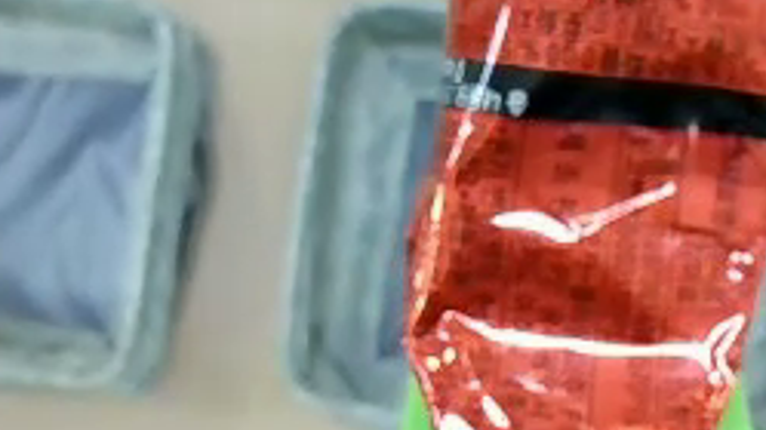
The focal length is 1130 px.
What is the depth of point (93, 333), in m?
0.65
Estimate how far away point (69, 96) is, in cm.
68.5
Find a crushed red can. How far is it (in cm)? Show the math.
Pixel: (641, 10)
Edge pixels: (411, 303), (743, 351)
Size in the image = sqrt((743 - 411)^2 + (351 - 303)^2) = 335 px
Actual size: about 4.1 cm
Distance from the camera = focal length * actual size / size in the image = 1130 * 4.1 / 335 = 13.8 cm
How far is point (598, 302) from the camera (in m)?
0.13
